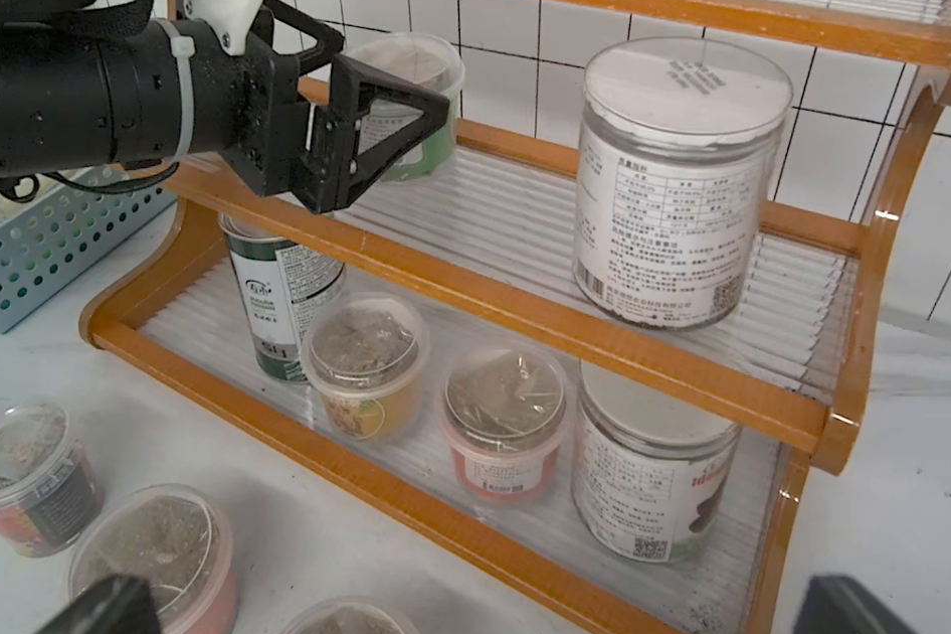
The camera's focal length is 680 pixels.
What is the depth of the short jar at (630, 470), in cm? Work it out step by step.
True size ~ 7.7 cm
Edge pixels: (575, 447), (718, 507)
Apparent size = sqrt((718 - 575)**2 + (507 - 447)**2) = 155 px
Distance from the camera = focal length * true size / apparent size = 680 * 7.7 / 155 = 33.8 cm
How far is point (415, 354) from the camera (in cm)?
42.6
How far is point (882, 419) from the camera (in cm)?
46.1
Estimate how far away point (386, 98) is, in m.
0.32
